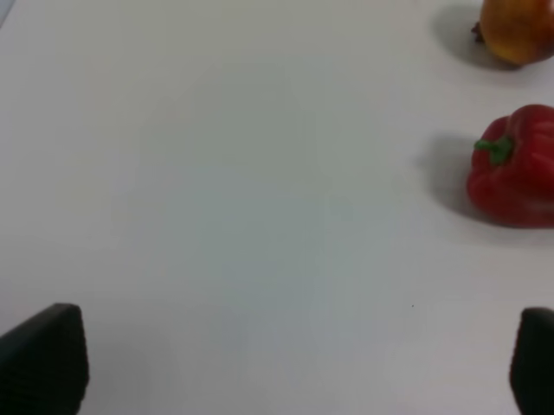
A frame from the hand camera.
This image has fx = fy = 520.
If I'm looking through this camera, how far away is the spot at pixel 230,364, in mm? The spot at pixel 230,364 sits about 302mm away.
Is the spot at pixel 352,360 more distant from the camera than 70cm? No.
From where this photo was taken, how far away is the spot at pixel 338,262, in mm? Estimated at 336mm.
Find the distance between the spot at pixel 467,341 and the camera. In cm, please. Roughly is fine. Depth: 32cm.
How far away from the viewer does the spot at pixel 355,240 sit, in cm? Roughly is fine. Around 34cm.
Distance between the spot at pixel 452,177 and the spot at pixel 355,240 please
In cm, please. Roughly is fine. roughly 9cm
